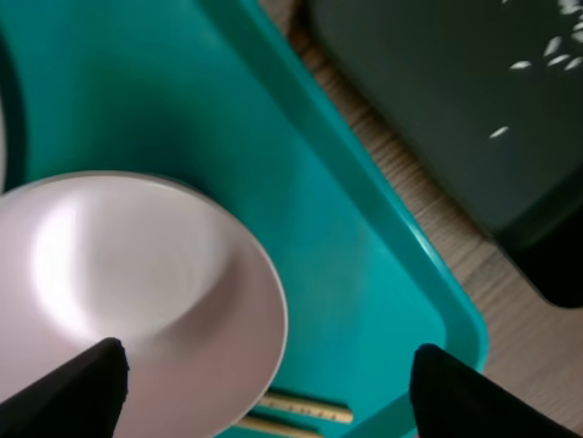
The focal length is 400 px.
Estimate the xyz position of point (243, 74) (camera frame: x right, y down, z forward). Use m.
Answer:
(-0.020, -0.058, 0.159)

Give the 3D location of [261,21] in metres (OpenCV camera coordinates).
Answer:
(-0.011, -0.071, 0.141)

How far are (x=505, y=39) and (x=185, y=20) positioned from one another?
13.3 cm

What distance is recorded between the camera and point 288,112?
166 mm

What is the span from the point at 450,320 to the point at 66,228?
19.5cm

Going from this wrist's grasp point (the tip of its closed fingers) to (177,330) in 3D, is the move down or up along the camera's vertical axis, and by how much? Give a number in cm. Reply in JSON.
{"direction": "down", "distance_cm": 2.0}

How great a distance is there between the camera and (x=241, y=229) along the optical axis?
13.3 centimetres

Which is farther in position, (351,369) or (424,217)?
(351,369)

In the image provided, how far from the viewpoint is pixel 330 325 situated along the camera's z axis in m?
0.209

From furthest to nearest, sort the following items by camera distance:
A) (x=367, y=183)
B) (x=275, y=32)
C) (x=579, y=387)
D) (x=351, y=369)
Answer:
(x=579, y=387)
(x=351, y=369)
(x=367, y=183)
(x=275, y=32)

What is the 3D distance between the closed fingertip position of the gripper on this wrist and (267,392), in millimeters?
137

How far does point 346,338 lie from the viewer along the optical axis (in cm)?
21.4

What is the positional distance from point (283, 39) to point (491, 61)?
93 mm

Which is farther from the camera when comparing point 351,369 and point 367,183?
point 351,369

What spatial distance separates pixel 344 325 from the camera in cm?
21.0

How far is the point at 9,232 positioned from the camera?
5.36 inches

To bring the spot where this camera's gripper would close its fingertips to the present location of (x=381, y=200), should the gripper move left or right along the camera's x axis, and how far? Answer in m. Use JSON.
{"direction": "right", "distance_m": 0.046}

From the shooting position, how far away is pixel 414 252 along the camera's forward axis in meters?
0.191

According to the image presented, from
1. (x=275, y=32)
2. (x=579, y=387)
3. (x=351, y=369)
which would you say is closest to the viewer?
(x=275, y=32)

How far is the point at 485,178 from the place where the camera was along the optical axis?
0.192 m

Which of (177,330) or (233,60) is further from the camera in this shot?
(177,330)

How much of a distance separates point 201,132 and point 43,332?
10.8 centimetres

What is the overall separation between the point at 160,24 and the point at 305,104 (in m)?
0.063

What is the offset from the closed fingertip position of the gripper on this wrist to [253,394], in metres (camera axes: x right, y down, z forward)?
(-0.010, 0.037, 0.063)

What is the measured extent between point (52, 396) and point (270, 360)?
10.1 centimetres

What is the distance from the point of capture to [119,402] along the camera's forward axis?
0.090 metres

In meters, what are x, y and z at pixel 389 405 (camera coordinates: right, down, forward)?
(0.058, 0.111, 0.236)
